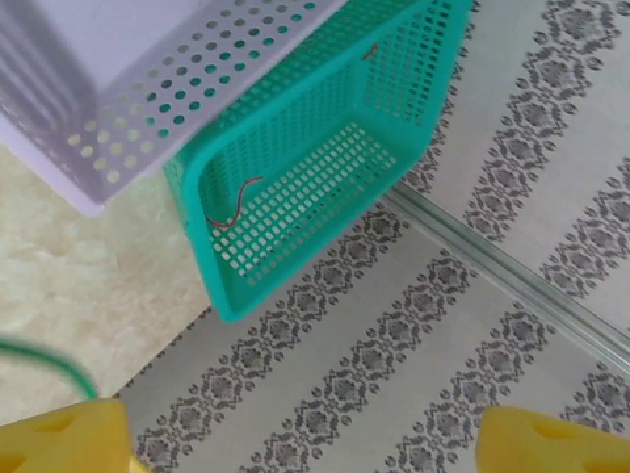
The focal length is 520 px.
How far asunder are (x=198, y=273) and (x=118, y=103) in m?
0.31

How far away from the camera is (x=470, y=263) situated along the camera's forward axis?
81.3 centimetres

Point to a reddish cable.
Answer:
(239,202)

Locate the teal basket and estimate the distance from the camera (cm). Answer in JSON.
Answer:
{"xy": [322, 183], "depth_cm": 62.8}

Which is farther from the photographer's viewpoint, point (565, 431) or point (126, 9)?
point (126, 9)

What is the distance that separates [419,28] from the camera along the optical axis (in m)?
0.54

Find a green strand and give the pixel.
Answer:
[8, 351]

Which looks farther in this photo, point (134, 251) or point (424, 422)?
point (424, 422)

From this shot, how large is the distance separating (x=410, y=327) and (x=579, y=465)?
719mm

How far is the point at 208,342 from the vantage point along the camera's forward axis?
773 mm

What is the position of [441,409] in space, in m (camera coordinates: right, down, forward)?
(0.174, 0.238, 0.713)

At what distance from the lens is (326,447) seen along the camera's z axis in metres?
0.70

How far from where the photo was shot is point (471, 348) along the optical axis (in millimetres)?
752

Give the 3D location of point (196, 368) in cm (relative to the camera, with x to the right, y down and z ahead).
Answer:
(-17.5, 19.4, 75.4)

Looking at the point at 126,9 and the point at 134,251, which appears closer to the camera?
the point at 126,9

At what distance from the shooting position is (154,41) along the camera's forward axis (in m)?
0.38

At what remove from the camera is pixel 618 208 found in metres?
0.58

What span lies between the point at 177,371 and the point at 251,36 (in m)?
0.53

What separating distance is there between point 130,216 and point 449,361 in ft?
1.62

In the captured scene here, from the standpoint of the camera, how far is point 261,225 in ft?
1.94
